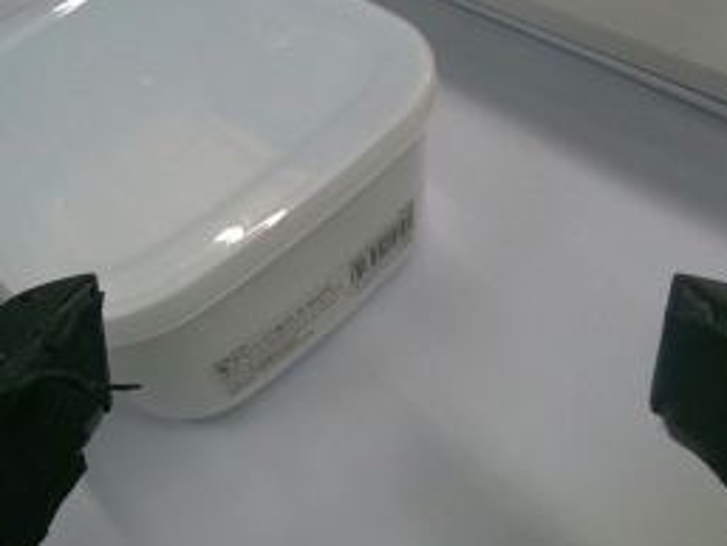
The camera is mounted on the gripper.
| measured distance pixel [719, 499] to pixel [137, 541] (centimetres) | 13.9 |
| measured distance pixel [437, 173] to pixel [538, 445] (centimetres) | 9.6 |
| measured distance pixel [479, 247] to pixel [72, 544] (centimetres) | 14.0 |
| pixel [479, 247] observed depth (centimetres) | 19.1 |
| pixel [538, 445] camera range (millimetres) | 156 |
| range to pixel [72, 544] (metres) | 0.153 |
